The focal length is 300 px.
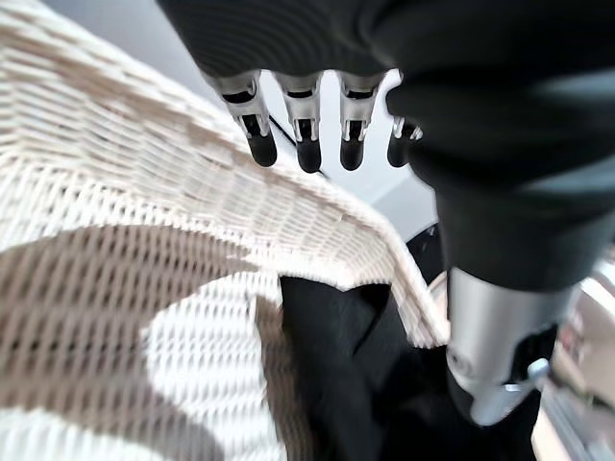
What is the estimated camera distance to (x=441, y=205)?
63 millimetres

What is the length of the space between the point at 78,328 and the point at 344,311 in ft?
0.43

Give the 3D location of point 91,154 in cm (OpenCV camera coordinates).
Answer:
(-11.4, -4.8, 15.6)

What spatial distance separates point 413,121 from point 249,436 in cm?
16.6

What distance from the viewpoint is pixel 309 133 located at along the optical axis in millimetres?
133

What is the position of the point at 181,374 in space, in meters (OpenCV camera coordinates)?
(-0.065, 0.063, 0.148)

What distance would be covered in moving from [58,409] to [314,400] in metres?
0.11

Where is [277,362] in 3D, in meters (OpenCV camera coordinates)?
(-0.023, 0.075, 0.192)

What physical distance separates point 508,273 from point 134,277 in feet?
0.53

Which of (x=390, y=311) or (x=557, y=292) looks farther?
(x=390, y=311)

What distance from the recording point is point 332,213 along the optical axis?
0.26m

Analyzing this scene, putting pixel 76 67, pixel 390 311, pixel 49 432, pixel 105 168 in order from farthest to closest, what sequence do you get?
pixel 390 311
pixel 105 168
pixel 76 67
pixel 49 432

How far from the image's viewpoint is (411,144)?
0.218 ft

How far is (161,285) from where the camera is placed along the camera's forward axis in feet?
0.53

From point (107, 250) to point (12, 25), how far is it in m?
0.10

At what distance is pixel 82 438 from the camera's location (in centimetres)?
11.2

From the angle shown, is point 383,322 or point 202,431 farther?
point 383,322

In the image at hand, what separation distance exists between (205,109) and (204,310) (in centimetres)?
11.2

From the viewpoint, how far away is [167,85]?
151mm

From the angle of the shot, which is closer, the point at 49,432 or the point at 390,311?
the point at 49,432

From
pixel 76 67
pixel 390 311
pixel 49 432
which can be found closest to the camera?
pixel 49 432

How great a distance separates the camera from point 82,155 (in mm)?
154

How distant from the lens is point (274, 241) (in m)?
0.25
